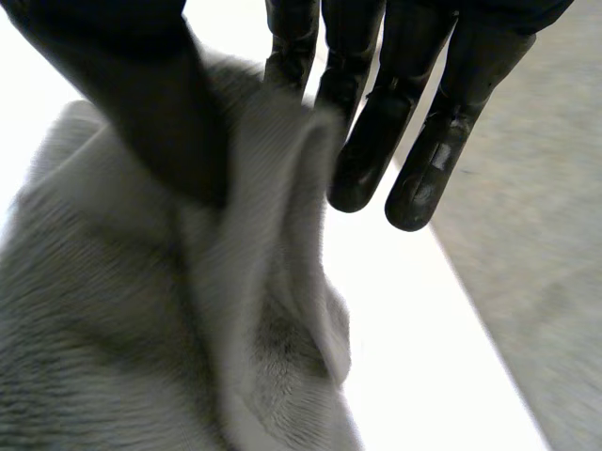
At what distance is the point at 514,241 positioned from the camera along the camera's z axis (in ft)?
1.84

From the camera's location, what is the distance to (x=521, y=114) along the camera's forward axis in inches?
22.98

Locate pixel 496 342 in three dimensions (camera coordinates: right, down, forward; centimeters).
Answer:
(29.8, 18.1, 55.3)

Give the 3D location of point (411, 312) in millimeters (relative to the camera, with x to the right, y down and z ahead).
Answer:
(144, 114, 469)

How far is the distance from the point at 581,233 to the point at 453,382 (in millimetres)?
277

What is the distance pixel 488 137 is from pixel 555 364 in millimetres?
355

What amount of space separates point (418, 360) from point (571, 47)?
0.52 meters

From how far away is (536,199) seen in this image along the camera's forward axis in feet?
1.80

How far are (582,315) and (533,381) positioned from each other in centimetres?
11.4

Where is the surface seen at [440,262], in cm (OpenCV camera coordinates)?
(22.7, 6.4, 58.7)

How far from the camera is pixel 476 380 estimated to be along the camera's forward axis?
46.9 cm

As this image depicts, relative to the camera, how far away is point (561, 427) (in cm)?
48.3

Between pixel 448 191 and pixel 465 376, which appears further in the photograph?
pixel 448 191

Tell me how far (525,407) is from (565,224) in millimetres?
262

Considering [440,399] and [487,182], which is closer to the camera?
[440,399]

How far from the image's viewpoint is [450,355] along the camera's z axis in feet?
1.52

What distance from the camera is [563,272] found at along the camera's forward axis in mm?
510

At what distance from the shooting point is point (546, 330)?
51.3 centimetres

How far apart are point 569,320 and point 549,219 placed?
0.468ft

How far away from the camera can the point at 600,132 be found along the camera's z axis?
0.51 m
